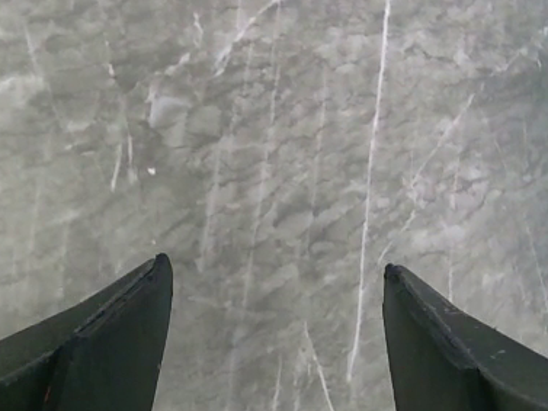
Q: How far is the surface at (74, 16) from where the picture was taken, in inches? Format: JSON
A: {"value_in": 11.5}
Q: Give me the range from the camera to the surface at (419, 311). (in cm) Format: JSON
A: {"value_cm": 10.7}
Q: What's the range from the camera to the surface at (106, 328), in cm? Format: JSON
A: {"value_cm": 10.2}
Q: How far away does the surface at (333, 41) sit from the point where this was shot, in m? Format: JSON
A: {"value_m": 0.362}
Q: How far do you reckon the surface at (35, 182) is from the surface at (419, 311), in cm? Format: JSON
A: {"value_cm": 22.6}
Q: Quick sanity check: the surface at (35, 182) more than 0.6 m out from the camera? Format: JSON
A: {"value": false}
